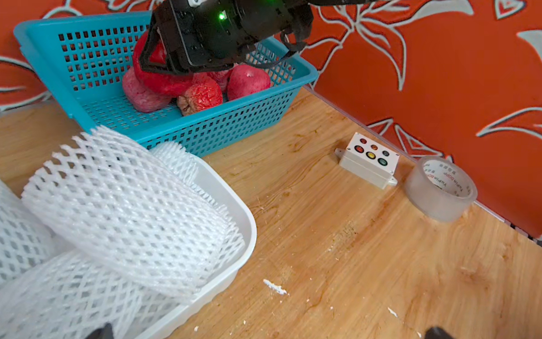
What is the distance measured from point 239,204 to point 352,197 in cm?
21.5

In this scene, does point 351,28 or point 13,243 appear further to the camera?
point 351,28

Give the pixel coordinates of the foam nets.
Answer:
(121, 212)

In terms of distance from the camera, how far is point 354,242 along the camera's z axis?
1.345 ft

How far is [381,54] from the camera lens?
2.068 feet

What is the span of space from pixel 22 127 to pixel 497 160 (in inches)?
30.18

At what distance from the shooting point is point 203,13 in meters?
0.295

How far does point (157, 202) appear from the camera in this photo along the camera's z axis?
0.827 feet

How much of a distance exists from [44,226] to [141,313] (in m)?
0.097

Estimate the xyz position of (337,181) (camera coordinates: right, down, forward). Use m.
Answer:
(0.105, 0.017, 0.486)

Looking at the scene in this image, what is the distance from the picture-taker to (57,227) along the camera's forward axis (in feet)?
0.697

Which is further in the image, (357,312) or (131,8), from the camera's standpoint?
(131,8)

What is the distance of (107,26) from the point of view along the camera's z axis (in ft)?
1.513

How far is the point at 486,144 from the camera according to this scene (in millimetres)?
565

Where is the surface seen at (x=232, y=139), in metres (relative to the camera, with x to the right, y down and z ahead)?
(-0.059, -0.043, 0.478)

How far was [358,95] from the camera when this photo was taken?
0.697 metres

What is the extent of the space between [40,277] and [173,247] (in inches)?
3.47

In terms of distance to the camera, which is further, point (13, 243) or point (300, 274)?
point (300, 274)
